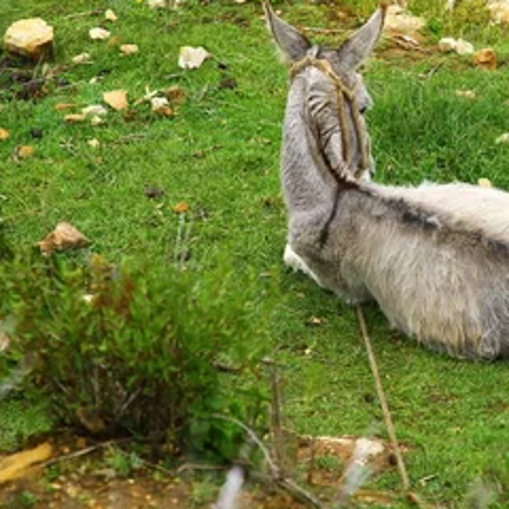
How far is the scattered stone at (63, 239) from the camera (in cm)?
855.5
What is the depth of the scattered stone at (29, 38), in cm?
1089.8
